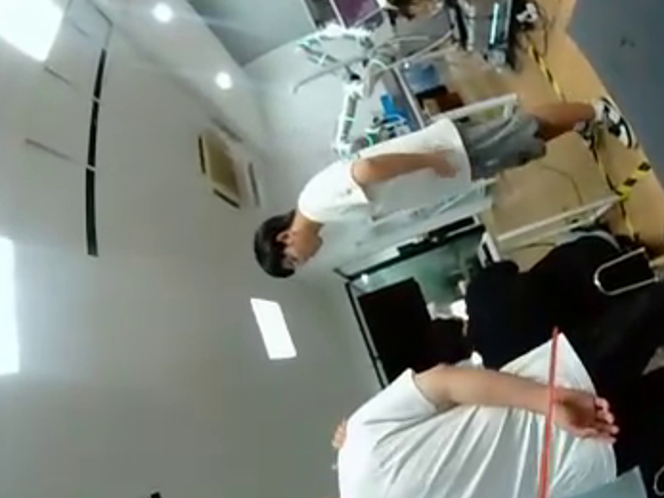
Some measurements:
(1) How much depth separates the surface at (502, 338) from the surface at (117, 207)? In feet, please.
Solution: 3.5
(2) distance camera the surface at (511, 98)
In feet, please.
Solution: 8.4
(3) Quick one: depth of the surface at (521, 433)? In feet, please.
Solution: 2.3
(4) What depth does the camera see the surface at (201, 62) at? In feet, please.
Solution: 14.0
